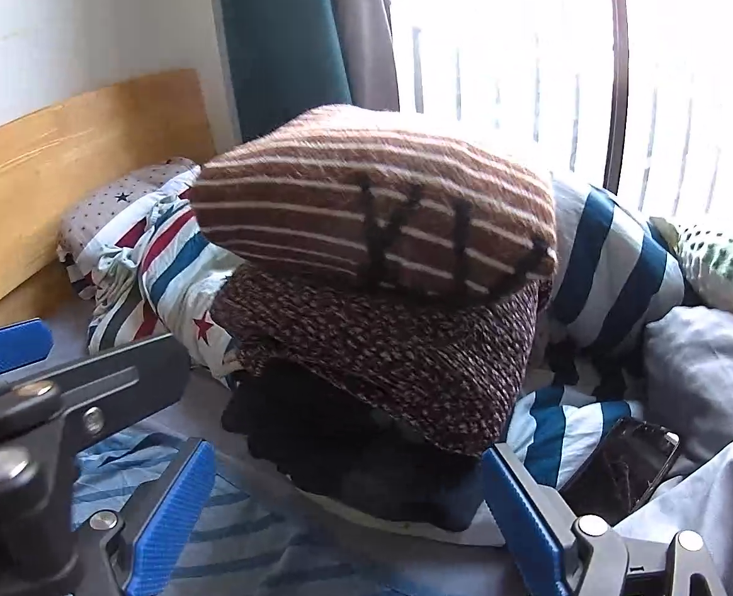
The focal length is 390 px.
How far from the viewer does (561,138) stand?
3.189 feet

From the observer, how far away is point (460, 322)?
0.201 m

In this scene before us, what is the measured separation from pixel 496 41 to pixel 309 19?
0.560 metres

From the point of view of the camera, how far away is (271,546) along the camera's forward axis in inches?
11.31

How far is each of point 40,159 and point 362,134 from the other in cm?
77.0

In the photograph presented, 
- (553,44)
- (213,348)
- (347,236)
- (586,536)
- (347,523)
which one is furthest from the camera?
(553,44)

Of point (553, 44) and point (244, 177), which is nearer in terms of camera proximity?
point (244, 177)

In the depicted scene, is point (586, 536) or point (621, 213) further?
point (621, 213)

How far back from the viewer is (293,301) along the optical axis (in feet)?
0.702

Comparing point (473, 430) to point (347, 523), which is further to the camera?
point (347, 523)

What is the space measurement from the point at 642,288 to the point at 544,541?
368 millimetres

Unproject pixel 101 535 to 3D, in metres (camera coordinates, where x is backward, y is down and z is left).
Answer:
(-0.057, 0.050, 0.057)

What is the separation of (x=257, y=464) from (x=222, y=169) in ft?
0.947

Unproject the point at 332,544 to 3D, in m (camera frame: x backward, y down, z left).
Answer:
(-0.293, 0.218, 0.028)

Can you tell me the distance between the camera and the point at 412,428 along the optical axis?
226mm

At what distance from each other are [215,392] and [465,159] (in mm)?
398

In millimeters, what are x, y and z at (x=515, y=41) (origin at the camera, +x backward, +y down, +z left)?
(-873, -743, -432)

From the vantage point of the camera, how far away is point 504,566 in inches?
10.42

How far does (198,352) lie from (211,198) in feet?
1.030

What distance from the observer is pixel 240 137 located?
38.52 inches

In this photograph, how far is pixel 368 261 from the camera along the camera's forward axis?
0.617ft

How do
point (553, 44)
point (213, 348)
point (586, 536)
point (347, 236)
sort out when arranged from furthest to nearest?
point (553, 44) > point (213, 348) > point (347, 236) > point (586, 536)

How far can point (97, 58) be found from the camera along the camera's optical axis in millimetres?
593
